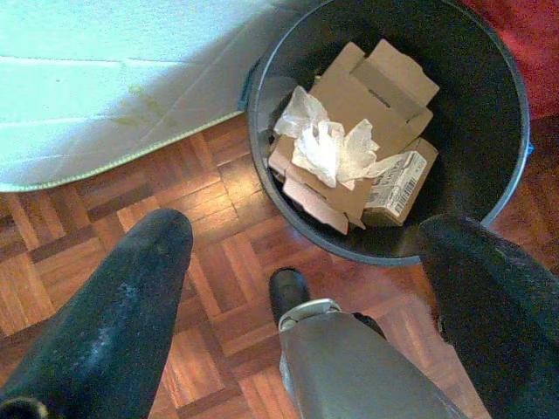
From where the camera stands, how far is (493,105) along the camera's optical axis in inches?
15.33

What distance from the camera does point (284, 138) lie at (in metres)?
0.477

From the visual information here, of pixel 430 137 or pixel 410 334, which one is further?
pixel 410 334

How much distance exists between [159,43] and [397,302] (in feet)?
1.813

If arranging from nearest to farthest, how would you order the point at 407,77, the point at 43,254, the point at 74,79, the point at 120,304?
1. the point at 120,304
2. the point at 74,79
3. the point at 407,77
4. the point at 43,254

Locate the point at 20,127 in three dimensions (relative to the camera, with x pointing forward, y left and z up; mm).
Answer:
(366, 275, 89)

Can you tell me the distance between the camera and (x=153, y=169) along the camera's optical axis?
24.49 inches

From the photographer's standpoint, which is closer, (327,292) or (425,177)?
(425,177)

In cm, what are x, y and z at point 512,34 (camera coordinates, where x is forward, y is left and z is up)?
(35.8, -23.9, 18.3)

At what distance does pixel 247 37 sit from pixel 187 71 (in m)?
0.079

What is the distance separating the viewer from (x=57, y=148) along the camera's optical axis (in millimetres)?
458

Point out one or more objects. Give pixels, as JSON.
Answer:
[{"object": "black waste bin", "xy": [476, 114]}]

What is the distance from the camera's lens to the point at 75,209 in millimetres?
619

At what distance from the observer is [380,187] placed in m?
0.496

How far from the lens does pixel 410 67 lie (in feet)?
1.422

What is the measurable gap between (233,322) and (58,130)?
1.331 feet

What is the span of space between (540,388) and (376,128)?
1.511 ft

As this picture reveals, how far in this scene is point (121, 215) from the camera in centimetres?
62.2
